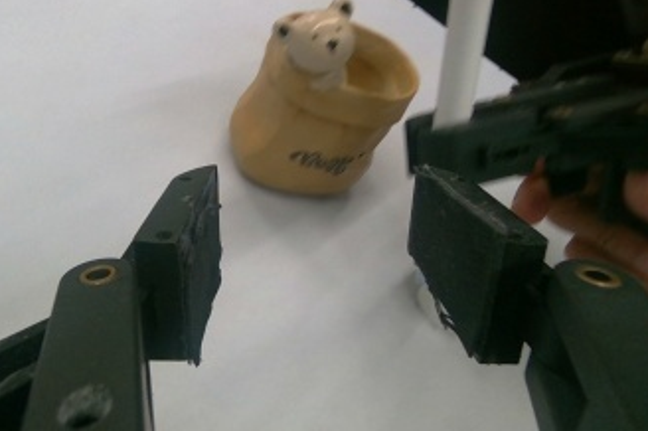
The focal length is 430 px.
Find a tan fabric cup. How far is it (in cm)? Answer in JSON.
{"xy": [309, 131], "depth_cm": 21.0}
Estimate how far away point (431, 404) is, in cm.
19.5
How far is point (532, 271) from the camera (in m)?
0.072
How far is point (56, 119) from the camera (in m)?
0.230
